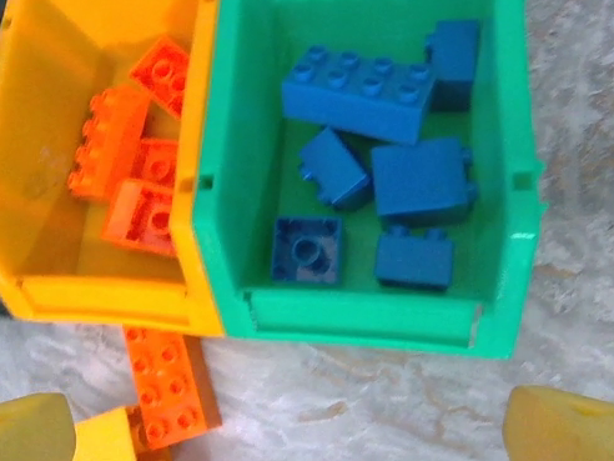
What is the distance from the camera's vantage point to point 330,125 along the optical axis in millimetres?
227

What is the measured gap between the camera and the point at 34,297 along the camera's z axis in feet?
0.776

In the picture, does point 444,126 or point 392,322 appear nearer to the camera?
point 392,322

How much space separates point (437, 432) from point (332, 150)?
0.135m

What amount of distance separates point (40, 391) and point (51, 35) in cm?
19.8

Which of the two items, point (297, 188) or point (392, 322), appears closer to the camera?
point (392, 322)

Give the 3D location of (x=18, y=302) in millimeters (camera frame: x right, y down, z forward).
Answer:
(-145, 36, 236)

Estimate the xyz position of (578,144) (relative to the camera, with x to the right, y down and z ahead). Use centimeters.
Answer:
(12.9, -4.1, 23.6)

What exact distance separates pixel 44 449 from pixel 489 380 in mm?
190

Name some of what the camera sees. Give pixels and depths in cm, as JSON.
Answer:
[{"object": "orange bin", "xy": [33, 216], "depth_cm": 24.2}, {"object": "orange brick", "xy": [172, 385], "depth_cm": 23.2}, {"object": "green bin", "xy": [258, 116], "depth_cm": 22.4}]

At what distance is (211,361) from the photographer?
0.826 ft

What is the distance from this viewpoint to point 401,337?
200 mm

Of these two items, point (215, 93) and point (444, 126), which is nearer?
point (215, 93)

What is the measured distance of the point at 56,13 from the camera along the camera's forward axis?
9.93 inches

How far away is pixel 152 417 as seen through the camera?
23.1 cm

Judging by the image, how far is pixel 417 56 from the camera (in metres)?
0.260

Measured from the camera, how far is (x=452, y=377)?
0.735ft

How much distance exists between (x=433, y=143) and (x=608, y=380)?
0.124m
